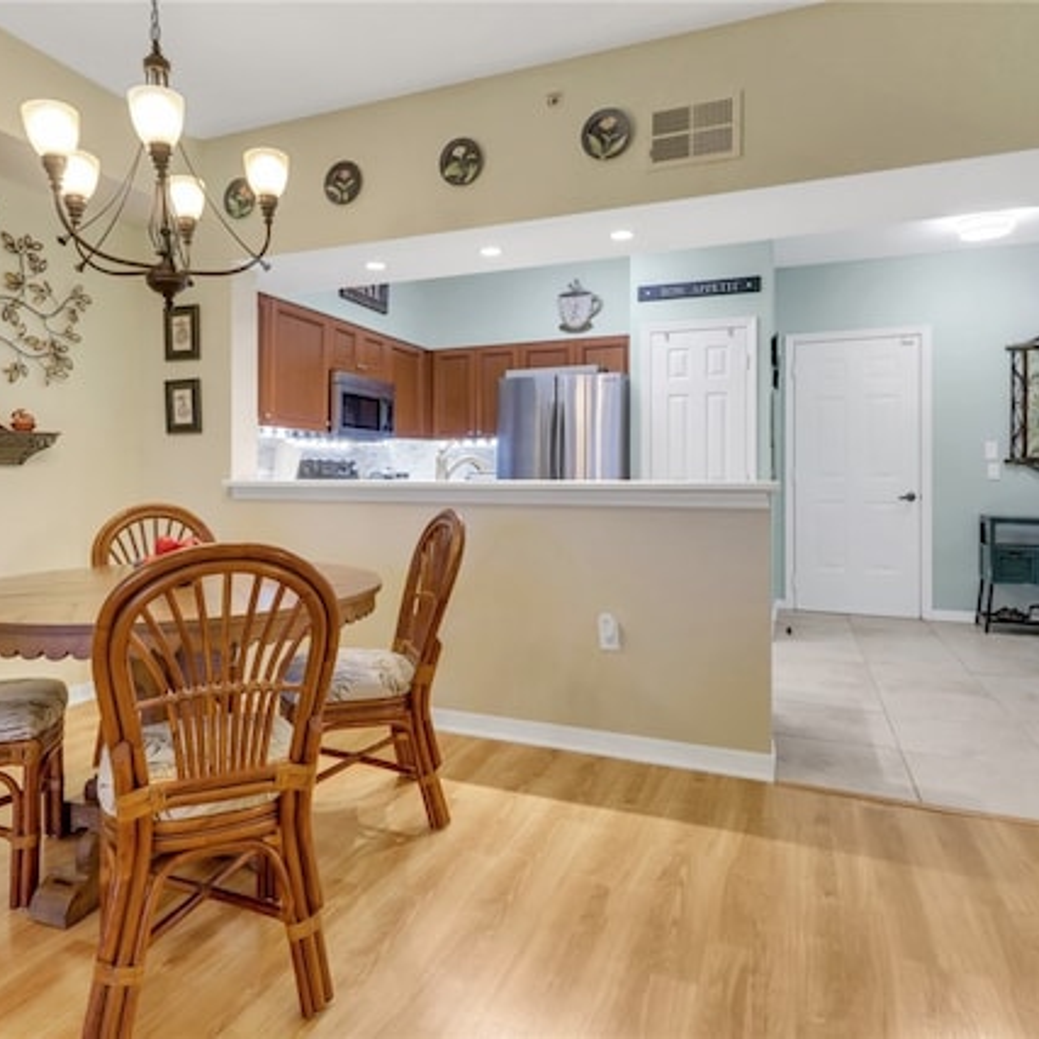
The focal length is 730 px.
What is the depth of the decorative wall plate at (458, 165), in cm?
312.3
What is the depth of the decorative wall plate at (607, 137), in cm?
288.1
